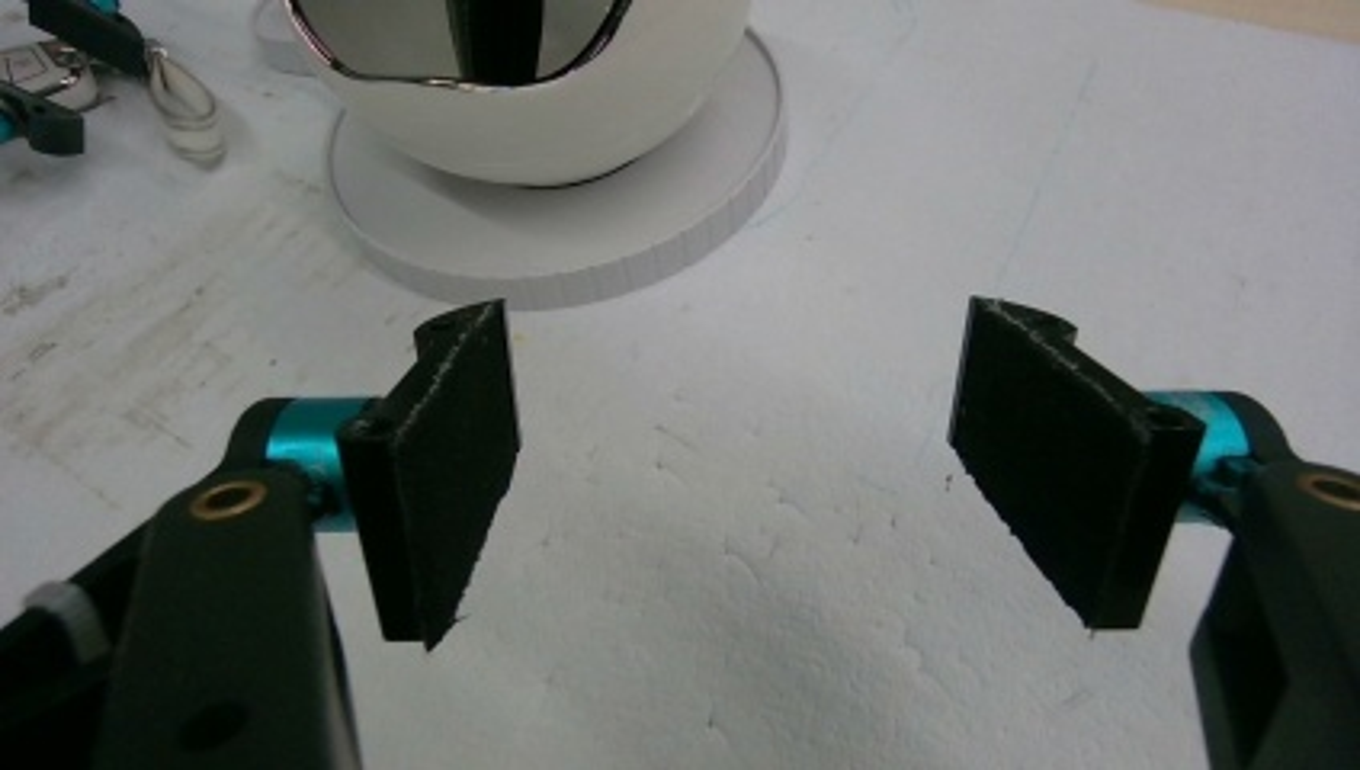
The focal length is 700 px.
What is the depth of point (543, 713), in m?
0.156
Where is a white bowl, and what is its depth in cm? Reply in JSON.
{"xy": [636, 56], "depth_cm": 17.0}
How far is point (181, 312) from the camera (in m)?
0.232
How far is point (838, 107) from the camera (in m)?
0.261
